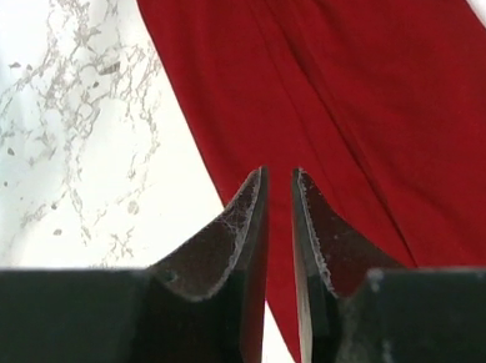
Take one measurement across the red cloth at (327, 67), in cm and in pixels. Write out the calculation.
True span ~ 24.2 cm
Edge pixels: (191, 130), (465, 4)
Span in pixels = sqrt((465 - 191)**2 + (130 - 4)**2) = 302 px
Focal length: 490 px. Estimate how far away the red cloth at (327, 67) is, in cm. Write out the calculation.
Depth = focal length * true span / span in pixels = 490 * 24.2 / 302 = 39.3 cm
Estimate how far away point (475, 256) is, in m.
0.34
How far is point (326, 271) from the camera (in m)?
0.08
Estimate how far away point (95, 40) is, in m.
0.48
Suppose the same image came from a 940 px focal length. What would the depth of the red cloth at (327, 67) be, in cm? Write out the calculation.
Depth = focal length * true span / span in pixels = 940 * 24.2 / 302 = 75.3 cm
